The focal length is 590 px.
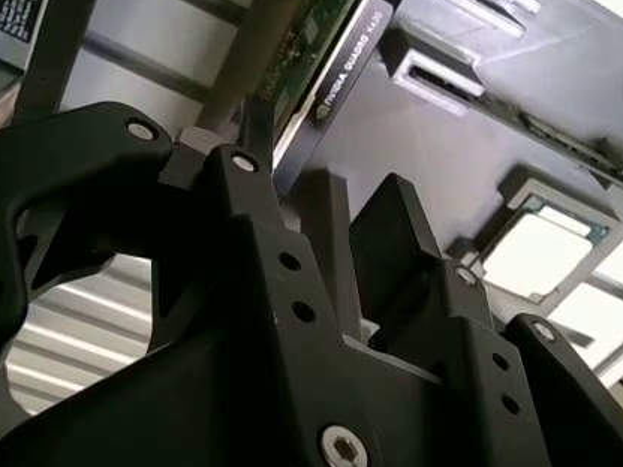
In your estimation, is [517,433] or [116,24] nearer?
[517,433]

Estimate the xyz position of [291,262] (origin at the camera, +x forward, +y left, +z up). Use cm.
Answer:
(8.9, 0.3, -0.4)

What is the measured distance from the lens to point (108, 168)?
0.309 ft

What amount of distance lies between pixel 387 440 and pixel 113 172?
0.191 feet

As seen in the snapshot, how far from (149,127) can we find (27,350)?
0.963 ft

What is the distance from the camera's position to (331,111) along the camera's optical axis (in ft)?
0.595

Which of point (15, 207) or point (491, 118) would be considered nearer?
point (15, 207)

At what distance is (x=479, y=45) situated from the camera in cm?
24.1

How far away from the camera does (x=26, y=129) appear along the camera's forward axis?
0.297 ft

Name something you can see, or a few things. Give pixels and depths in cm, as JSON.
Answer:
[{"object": "gpu", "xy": [339, 12], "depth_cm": 16.6}]

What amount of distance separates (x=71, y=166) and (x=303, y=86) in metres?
0.099

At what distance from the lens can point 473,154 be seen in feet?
0.890

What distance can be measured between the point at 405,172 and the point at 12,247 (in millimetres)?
223

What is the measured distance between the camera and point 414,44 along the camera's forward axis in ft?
0.748

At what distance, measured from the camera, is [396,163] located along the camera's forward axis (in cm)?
27.4

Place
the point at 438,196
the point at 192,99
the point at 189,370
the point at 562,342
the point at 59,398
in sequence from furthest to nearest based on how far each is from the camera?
1. the point at 59,398
2. the point at 438,196
3. the point at 192,99
4. the point at 562,342
5. the point at 189,370

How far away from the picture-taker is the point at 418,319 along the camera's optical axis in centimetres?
12.0

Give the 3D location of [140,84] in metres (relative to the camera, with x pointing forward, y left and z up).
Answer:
(0.255, 0.076, 0.066)
